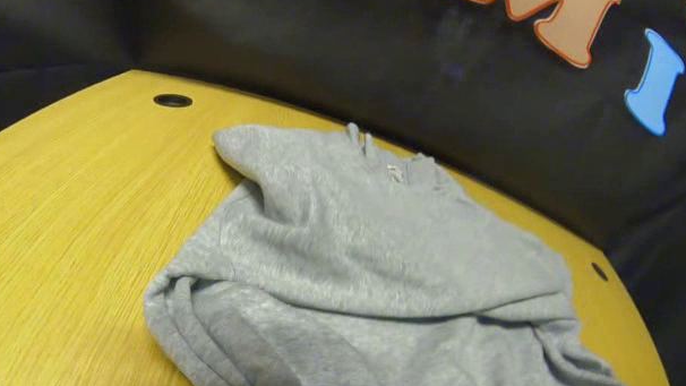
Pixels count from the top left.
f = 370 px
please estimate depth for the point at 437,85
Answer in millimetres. 537
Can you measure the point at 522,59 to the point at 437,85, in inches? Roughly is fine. 7
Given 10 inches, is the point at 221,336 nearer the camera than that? yes
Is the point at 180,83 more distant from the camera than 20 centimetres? yes
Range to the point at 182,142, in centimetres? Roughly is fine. 34
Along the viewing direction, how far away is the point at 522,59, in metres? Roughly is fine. 0.51
